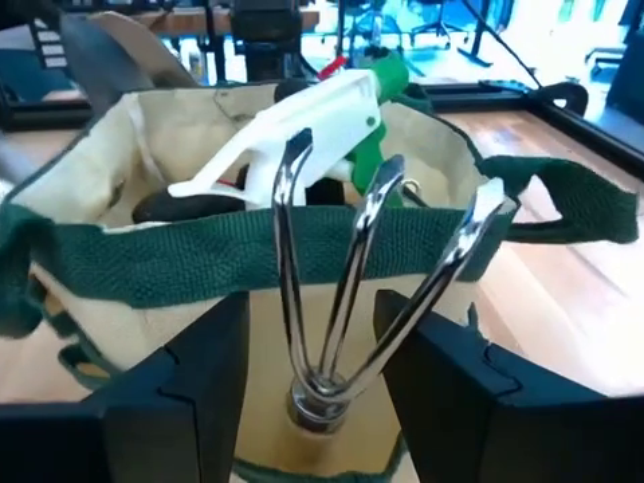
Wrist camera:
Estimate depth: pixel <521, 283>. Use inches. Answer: approx. 12.8 in
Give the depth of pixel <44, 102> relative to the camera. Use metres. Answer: approx. 0.577 m
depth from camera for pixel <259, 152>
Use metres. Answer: approx. 0.131 m
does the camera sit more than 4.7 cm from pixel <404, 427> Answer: yes
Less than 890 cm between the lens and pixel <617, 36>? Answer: yes
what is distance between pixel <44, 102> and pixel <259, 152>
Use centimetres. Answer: approx. 60.4 cm
